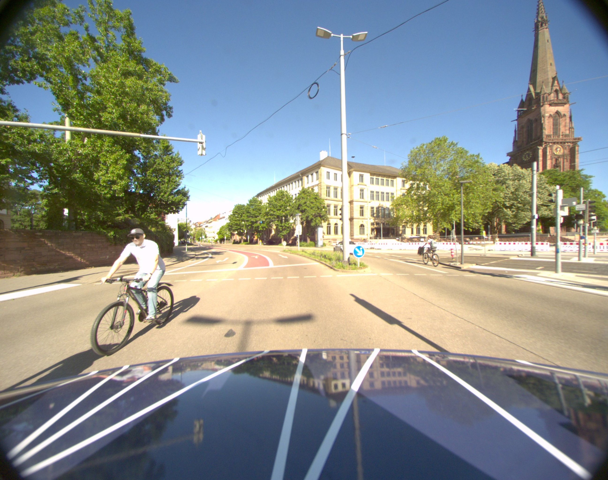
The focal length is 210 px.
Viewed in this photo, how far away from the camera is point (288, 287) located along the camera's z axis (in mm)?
7693

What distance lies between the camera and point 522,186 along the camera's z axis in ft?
122

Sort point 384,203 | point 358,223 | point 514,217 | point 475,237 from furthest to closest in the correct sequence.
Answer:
point 475,237 > point 384,203 > point 358,223 > point 514,217

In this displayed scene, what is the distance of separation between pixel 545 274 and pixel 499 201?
44.5m

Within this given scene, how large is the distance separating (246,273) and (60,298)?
22.2 ft

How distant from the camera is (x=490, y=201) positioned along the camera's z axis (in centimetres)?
3852

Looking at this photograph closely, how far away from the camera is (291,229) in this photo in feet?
209

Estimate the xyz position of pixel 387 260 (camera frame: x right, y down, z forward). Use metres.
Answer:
(6.14, 1.39, 15.91)

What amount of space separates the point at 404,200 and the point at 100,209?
142 ft

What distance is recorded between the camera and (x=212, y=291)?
7520 mm

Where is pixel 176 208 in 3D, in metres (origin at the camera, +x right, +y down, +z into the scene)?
(-17.59, -4.60, 29.11)

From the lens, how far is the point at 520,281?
8.23 metres

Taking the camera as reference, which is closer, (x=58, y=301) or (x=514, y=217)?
(x=58, y=301)

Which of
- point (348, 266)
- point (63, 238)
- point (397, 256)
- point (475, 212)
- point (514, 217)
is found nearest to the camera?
point (348, 266)

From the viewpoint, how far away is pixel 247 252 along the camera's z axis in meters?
31.5

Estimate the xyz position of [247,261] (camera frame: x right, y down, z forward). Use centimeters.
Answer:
(-481, 162, 1767)

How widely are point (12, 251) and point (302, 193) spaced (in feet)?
128

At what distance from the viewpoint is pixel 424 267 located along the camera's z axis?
40.1ft

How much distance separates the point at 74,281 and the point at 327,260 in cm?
1298

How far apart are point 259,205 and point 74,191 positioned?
57.6 meters

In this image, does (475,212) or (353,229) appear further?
(353,229)

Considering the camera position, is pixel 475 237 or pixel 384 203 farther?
pixel 475 237

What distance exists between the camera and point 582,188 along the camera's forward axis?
5253cm
